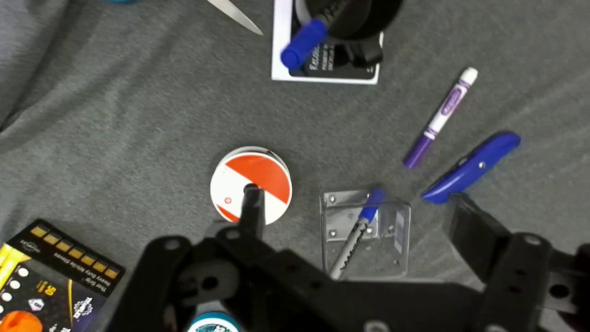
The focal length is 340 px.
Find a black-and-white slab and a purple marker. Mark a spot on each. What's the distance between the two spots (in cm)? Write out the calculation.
Black-and-white slab: pixel (328, 66), depth ≈ 39.5 cm
Purple marker: pixel (441, 117), depth ≈ 41.8 cm
Gap across the image ≈ 15.2 cm
Depth gap = 41.8 − 39.5 = 2.3 cm
Total distance = √(gap across the image² + depth gap²) = √(15.2² + 2.3²) = 15.4 cm
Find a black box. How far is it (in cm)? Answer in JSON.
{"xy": [54, 276], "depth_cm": 40.2}
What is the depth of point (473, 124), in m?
0.43
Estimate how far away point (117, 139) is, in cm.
41.2
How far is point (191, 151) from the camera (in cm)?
42.2
